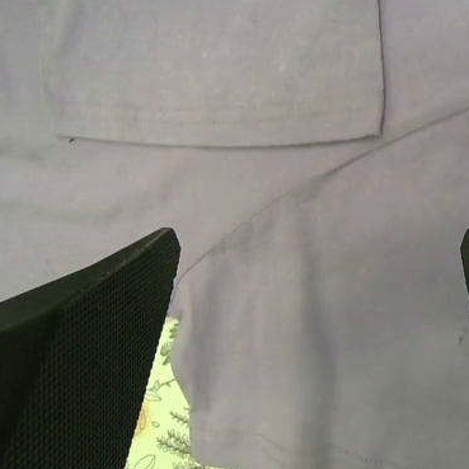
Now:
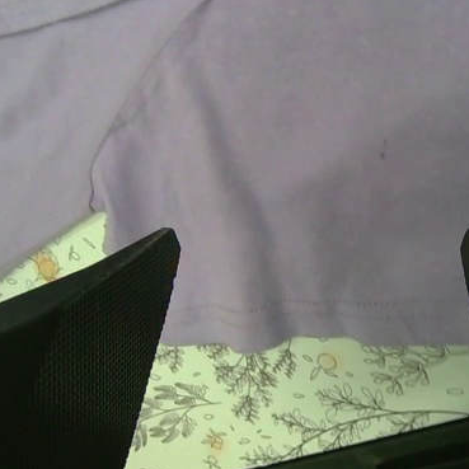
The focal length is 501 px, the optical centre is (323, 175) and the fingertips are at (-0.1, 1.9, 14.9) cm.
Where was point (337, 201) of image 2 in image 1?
[409, 370]
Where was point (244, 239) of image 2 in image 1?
[310, 383]
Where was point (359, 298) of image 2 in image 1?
[408, 464]
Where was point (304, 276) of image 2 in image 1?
[358, 430]
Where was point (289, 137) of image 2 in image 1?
[377, 302]
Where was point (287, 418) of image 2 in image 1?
out of view
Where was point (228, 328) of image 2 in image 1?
[269, 462]
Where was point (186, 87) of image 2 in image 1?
[293, 233]
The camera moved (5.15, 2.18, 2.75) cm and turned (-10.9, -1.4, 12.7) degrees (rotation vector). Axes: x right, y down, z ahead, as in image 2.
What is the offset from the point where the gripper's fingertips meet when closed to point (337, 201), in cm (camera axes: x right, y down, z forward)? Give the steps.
Match in image 1: (409, 370)
Lens distortion: small
With the camera's turn undone = (409, 370) rotated by (10.9, 1.4, -12.7) degrees = (446, 245)
Parallax in x = 446 − 337 = 109 px
Pixels from centre = 446 − 323 = 123 px
Depth = (focal length × move right − pixels from centre × move ahead) / parallax = (501 × 5.15 − 123 × 2.75) / 109 = (2580.15 − 338.25) / 109 = 2241.9 / 109 = 20.6 cm
Right of the camera = (x − centre x) × depth / focal length = (337 − 323) × 20.6 / 501 = 0.6 cm
Down from the camera = (y − centre y) × depth / focal length = (201 − 175) × 20.6 / 501 = 1.1 cm
From the fingertips = (right, down, depth) − fingertips = (0.6, 1.1, 20.6) − (-0.1, 1.9, 14.9) = (0.7, -0.8, 5.7) cm
Would the fingertips close on that exact spot? no
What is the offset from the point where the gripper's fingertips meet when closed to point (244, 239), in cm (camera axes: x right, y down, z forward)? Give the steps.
Match in image 1: (310, 383)
Lens distortion: small
With the camera's turn undone = (310, 383) rotated by (10.9, 1.4, -12.7) degrees = (356, 276)
Parallax in x = 356 − 244 = 112 px
Pixels from centre = 356 − 323 = 33 px
Depth = (focal length × move right − pixels from centre × move ahead) / parallax = (501 × 5.15 − 33 × 2.75) / 112 = (2580.15 − 90.75) / 112 = 2489.4 / 112 = 22.2 cm
Right of the camera = (x − centre x) × depth / focal length = (244 − 323) × 22.2 / 501 = -3.5 cm
Down from the camera = (y − centre y) × depth / focal length = (239 − 175) × 22.2 / 501 = 2.8 cm
From the fingertips = (right, down, depth) − fingertips = (-3.5, 2.8, 22.2) − (-0.1, 1.9, 14.9) = (-3.4, 0.9, 7.3) cm
Would the fingertips close on that exact spot? no
